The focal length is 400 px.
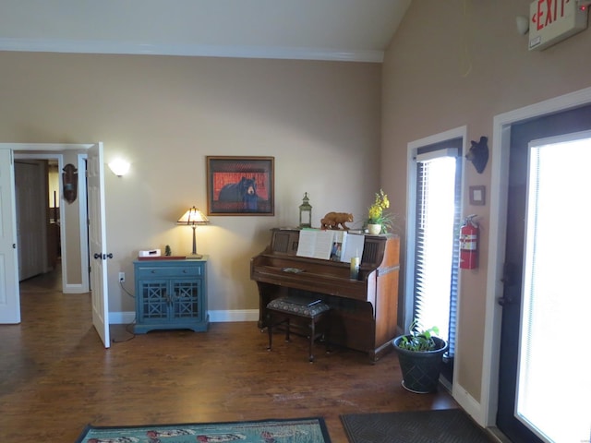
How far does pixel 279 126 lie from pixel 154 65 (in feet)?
4.83

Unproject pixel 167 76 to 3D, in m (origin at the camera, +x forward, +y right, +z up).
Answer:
(4.32, -1.37, 1.56)

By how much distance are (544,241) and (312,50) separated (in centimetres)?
316

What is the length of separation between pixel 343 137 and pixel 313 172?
0.50 metres

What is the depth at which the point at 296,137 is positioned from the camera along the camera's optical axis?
446 cm

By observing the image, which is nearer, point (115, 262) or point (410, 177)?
point (410, 177)

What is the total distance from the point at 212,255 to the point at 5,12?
303 cm

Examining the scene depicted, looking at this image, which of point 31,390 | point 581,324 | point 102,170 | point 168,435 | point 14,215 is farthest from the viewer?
point 14,215

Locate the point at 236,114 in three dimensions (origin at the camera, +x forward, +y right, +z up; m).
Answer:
(4.40, -0.64, 1.17)

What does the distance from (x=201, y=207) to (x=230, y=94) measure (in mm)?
1269

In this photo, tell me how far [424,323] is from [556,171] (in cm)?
189

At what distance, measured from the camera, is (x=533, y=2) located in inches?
79.7

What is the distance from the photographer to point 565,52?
186 centimetres

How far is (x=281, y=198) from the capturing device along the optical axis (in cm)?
450

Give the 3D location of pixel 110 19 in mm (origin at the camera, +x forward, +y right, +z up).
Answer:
(3875, -1782, 1942)

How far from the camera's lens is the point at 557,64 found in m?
1.91

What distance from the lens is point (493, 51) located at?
2.42 metres

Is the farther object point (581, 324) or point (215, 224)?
point (215, 224)

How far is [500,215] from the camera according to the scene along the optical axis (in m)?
2.39

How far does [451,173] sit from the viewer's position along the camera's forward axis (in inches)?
122

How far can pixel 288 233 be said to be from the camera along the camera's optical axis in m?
4.14

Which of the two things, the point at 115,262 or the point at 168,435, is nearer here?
the point at 168,435

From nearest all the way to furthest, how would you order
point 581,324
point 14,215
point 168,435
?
point 581,324 < point 168,435 < point 14,215
